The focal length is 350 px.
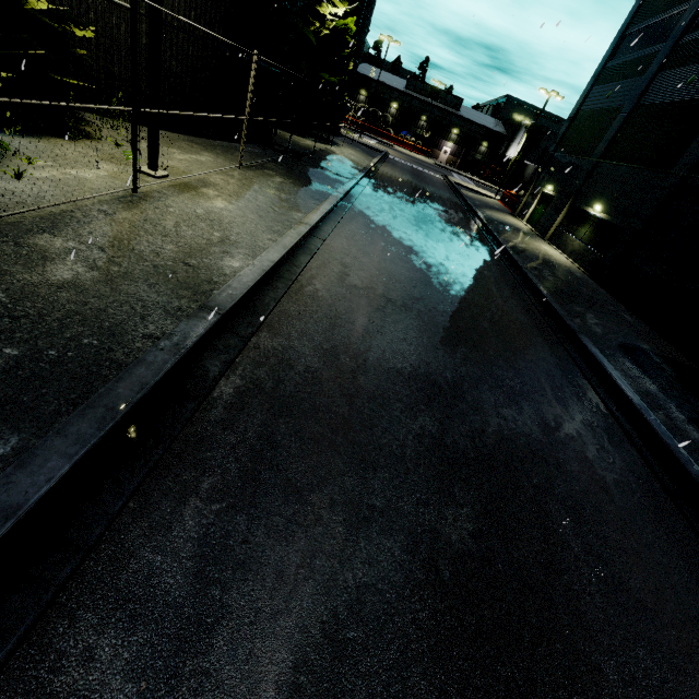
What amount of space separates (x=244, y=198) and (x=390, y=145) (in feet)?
175

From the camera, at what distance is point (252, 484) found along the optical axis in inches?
125

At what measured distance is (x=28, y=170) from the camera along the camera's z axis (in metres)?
6.39

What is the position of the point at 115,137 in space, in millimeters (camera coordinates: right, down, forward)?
(-6572, -5959, 9805)

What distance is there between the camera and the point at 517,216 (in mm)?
30078

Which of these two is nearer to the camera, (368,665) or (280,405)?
(368,665)

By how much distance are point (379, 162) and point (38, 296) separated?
1163 inches

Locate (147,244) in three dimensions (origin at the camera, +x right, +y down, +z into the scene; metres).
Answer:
(-3.58, -1.87, 6.21)

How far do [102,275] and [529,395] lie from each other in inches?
282

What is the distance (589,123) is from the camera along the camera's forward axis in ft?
78.6

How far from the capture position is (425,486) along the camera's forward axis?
150 inches

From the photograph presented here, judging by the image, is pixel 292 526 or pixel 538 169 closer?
pixel 292 526

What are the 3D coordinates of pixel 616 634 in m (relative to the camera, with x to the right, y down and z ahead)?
(2.45, 2.61, 3.21)

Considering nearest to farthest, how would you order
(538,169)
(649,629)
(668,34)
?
(649,629)
(668,34)
(538,169)

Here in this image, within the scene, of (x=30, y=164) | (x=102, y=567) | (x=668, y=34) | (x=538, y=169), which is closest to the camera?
(x=102, y=567)

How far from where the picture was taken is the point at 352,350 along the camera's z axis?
18.0ft

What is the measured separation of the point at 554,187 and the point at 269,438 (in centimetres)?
2992

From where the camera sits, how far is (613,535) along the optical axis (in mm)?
4176

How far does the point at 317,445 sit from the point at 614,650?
126 inches

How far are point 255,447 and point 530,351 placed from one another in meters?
6.69

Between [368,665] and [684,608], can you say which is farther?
[684,608]

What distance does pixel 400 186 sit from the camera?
22188 millimetres

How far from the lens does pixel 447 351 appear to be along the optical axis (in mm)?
6508
